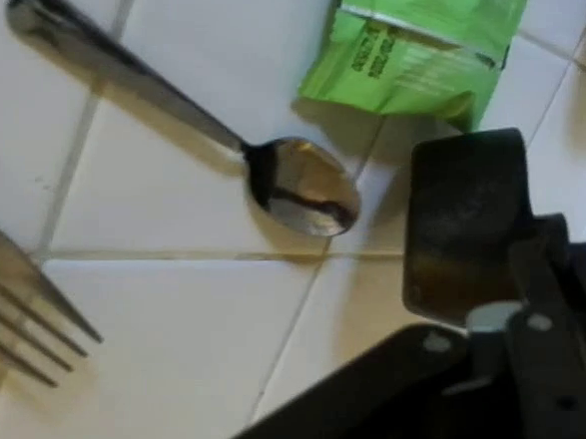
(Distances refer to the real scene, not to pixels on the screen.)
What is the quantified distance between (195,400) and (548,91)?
214 mm

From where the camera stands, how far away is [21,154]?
0.20 m

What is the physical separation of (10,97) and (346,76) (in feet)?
0.32

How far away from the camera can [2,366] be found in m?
0.24

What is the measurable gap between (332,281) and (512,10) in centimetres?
13.3

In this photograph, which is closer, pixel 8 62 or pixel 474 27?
pixel 8 62

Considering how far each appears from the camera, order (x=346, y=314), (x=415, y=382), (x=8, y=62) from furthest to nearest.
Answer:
(x=346, y=314)
(x=8, y=62)
(x=415, y=382)

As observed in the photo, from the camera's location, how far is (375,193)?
0.30 meters

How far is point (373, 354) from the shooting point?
0.12 metres

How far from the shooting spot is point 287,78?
0.24 m

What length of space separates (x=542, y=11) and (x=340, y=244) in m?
0.14

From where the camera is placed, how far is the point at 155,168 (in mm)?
229

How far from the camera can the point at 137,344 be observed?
26.3 centimetres

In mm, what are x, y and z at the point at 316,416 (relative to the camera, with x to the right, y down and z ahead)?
(4, 27, 103)

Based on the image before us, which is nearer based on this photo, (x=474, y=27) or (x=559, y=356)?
(x=559, y=356)

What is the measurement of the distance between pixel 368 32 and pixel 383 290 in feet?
0.48

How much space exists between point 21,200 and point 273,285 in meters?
0.11

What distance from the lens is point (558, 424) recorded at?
89mm

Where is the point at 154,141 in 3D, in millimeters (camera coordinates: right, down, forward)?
(-40, -23, 225)

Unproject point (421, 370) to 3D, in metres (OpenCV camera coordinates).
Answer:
(0.020, 0.023, 0.111)

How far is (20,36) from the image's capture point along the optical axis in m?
0.19

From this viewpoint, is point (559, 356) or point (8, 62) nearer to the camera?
point (559, 356)

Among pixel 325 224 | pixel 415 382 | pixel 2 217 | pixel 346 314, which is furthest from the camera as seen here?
pixel 346 314
